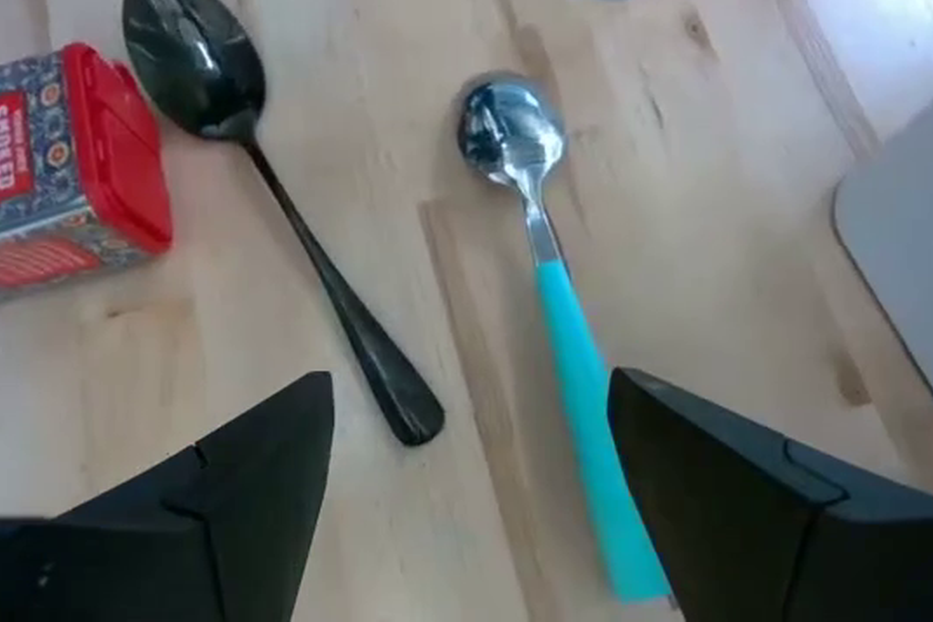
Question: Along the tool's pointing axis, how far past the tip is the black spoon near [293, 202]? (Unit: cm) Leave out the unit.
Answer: 11.9

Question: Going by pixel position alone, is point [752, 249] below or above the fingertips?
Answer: above

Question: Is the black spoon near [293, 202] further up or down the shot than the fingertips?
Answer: up

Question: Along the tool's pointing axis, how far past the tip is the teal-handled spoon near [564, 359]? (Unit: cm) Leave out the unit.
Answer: 7.3

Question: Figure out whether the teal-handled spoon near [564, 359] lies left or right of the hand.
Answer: right

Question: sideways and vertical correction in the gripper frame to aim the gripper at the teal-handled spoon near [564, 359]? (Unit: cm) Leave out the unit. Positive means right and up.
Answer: (3.4, -2.7)

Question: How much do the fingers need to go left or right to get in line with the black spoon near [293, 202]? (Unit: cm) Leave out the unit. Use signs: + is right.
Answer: -6.3

